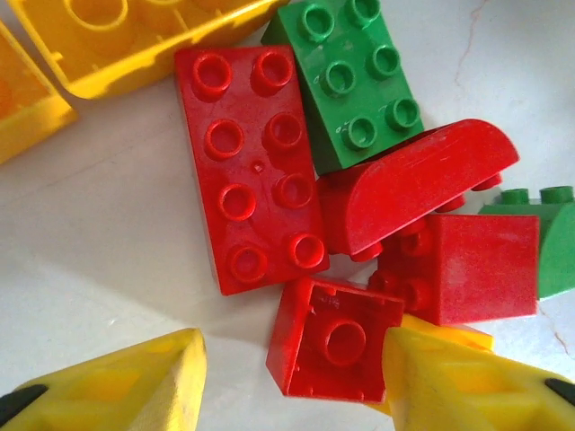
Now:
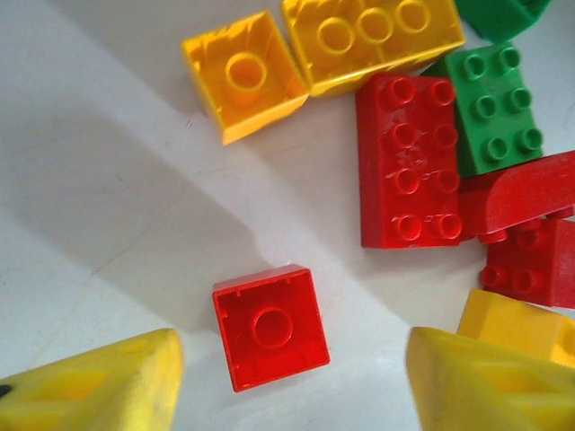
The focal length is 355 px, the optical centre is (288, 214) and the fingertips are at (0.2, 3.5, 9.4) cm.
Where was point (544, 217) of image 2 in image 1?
[425, 216]
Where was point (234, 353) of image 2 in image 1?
out of view
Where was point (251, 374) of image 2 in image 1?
out of view
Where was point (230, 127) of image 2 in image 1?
out of view
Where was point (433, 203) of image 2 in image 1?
[282, 224]
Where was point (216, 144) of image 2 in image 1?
out of view
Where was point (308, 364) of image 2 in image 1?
out of view
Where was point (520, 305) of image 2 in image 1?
[414, 321]
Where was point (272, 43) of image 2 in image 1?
out of view
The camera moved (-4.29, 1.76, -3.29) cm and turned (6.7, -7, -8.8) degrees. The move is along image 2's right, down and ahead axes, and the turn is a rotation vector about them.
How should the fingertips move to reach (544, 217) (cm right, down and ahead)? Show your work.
Match in image 1: (425, 216)
Lens distortion: small
With the camera's turn undone = (425, 216) rotated by (-6.7, 7, 8.8) degrees = (474, 285)
Disparity in x = 474 − 544 = -70 px
Pixels from centre = 474 − 288 = 186 px
Depth = (focal length × move right − pixels from centre × move ahead) / disparity = (355 × (-4.29) − 186 × (-3.29)) / (-70) = (-1522.95 − (-611.94)) / (-70) = -911.01 / (-70) = 13.0 cm
Right of the camera = (x − centre x) × depth / focal length = (544 − 288) × 13.0 / 355 = 9.4 cm
Down from the camera = (y − centre y) × depth / focal length = (217 − 214) × 13.0 / 355 = 0.1 cm
Offset = (right, down, depth) − fingertips = (9.4, 0.1, 13.0) − (0.2, 3.5, 9.4) = (9.2, -3.4, 3.6) cm
Between the fingers? no
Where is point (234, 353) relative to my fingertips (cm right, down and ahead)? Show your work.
Match in image 1: out of view, so can't triangulate
Depth by eye ≈ 10.9 cm
Right of the camera = (x − centre x) × depth / focal length = (234 − 288) × 10.9 / 355 = -1.7 cm
Down from the camera = (y − centre y) × depth / focal length = (353 − 214) × 10.9 / 355 = 4.3 cm
Offset = (right, down, depth) − fingertips = (-1.7, 4.3, 10.9) − (0.2, 3.5, 9.4) = (-1.9, 0.8, 1.5) cm
Between the fingers? maybe
